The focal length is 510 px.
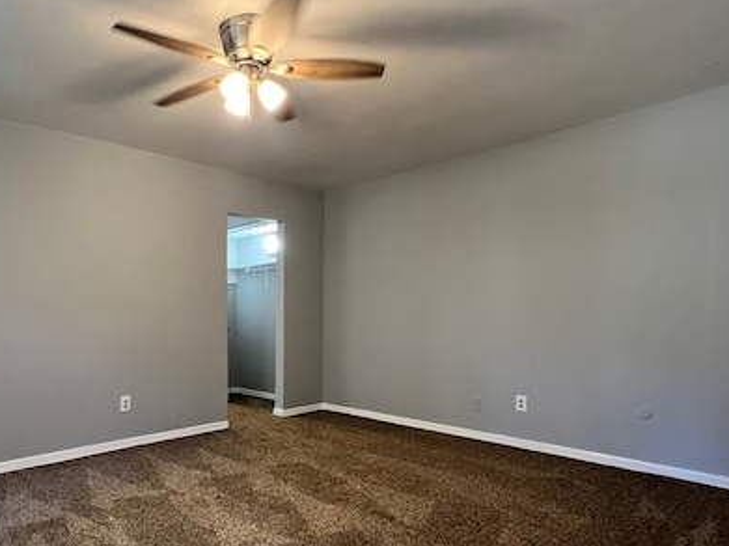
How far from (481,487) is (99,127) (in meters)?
3.60

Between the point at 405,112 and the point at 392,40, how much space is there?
98cm

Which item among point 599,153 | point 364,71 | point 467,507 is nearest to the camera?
point 364,71

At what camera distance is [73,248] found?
357 cm

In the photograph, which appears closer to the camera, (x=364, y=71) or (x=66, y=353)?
(x=364, y=71)

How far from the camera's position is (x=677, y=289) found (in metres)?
3.80

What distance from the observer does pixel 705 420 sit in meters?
3.64

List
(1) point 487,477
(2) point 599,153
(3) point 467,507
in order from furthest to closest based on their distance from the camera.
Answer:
1. (2) point 599,153
2. (1) point 487,477
3. (3) point 467,507

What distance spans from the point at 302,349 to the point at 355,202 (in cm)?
169

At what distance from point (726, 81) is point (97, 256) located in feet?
14.2

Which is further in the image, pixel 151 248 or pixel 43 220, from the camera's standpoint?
pixel 151 248

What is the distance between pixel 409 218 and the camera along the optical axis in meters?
5.17

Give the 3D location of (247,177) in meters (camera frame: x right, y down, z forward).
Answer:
(-1.18, -0.93, 4.96)

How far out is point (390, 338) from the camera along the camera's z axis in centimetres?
521

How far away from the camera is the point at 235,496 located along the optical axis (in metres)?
2.89

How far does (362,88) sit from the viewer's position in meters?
3.20

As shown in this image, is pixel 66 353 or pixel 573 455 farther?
pixel 573 455

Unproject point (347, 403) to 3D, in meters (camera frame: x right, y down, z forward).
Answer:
(-0.22, 1.43, 5.53)

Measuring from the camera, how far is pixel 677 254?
3.81 metres

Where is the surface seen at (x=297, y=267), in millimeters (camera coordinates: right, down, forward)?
(-764, -51, 5523)

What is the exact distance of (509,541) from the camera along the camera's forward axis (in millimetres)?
2569

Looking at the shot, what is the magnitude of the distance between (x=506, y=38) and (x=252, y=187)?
9.50ft

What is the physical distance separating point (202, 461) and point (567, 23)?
3.42 m
